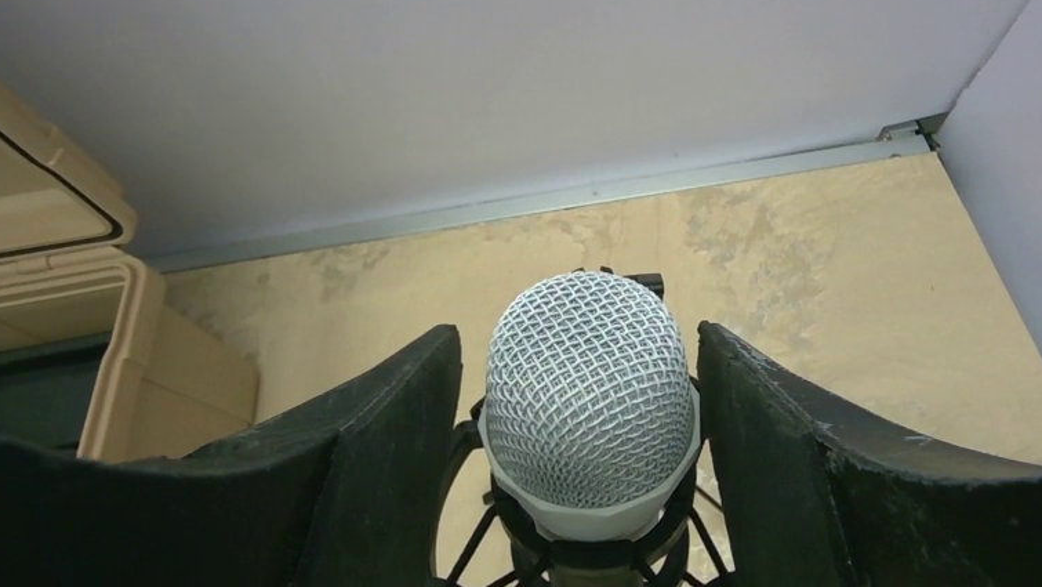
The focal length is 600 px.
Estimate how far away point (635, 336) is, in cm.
11.9
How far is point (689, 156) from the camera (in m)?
0.579
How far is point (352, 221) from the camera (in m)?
0.592
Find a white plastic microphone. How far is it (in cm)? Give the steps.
Position in the image: (588, 424)
Endpoints: (483, 406), (697, 406)
Apparent size = 697 - 483 = 214 px
Physical size: about 4.4 cm
Depth = focal length * physical size / apparent size = 600 * 4.4 / 214 = 12.3 cm
